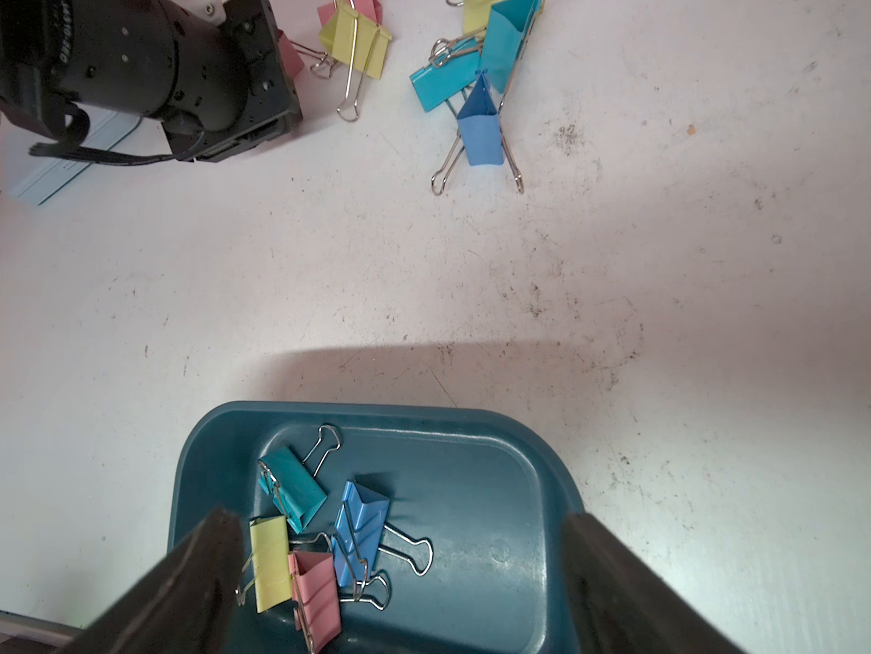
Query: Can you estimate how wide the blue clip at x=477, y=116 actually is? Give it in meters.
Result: 0.026 m or so.
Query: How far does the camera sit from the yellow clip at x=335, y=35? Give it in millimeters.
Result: Maybe 279 mm.
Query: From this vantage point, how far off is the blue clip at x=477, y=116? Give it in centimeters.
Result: Roughly 23.1 cm.
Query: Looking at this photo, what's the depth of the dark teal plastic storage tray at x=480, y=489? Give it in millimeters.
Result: 236 mm from the camera.
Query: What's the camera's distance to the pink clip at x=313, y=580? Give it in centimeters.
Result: I'd estimate 24.7 cm.
